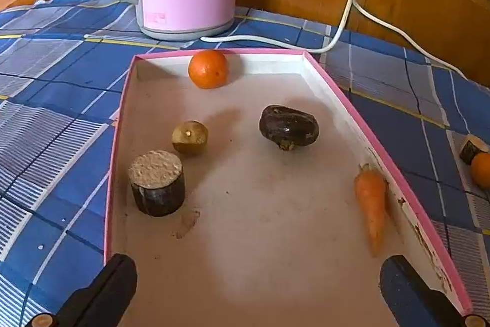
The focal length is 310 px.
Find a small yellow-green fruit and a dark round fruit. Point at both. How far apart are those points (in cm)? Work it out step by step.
Small yellow-green fruit: at (189, 137), depth ≈ 21.4 cm
Dark round fruit: at (288, 126), depth ≈ 22.3 cm
Difference across the image ≈ 7.1 cm
Depth difference = 22.3 − 21.4 = 0.9 cm
Distance = √(difference across the image² + depth difference²) = √(7.1² + 0.9²) = 7.2 cm
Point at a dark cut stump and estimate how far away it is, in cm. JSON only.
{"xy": [157, 182], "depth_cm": 17.3}
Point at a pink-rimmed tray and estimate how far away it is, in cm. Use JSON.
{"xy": [327, 177], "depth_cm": 22.8}
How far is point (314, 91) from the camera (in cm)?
30.9
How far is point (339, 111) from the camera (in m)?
0.27
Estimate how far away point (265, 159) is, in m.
0.23
